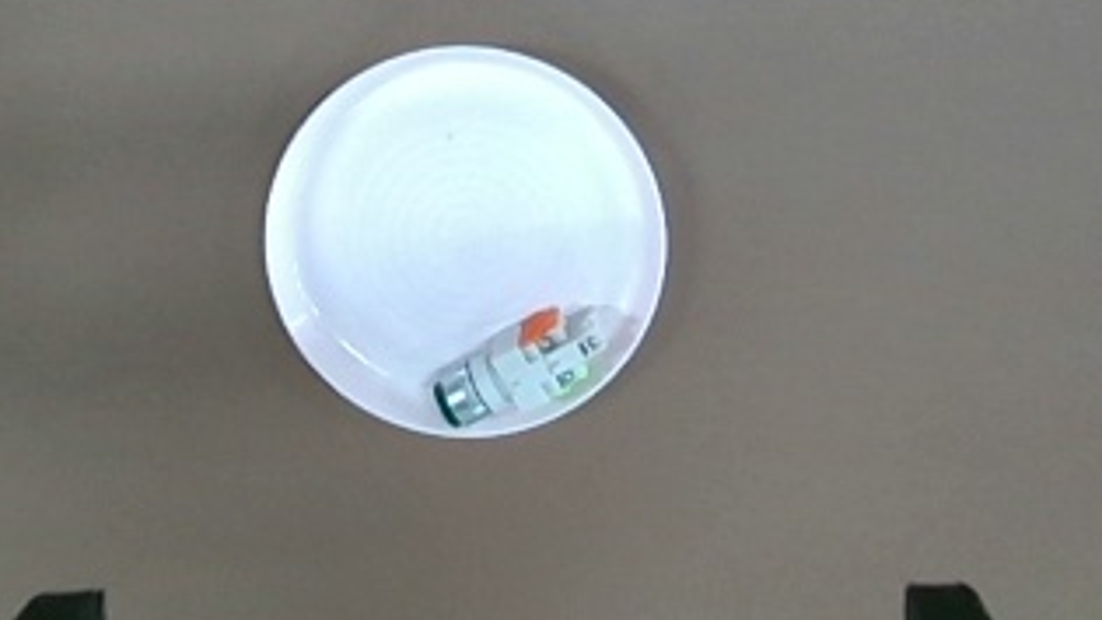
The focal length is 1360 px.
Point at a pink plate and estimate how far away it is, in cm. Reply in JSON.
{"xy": [432, 194], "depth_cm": 63.4}
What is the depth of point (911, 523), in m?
0.662
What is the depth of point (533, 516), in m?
0.661
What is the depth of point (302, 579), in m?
0.666
